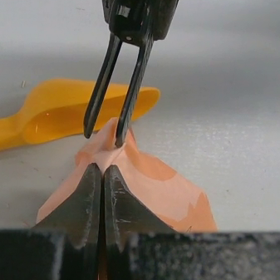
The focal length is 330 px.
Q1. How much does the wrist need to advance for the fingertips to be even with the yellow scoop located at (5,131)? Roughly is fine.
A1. 0.09 metres from the fingertips.

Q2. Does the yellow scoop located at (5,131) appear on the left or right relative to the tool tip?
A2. The answer is left.

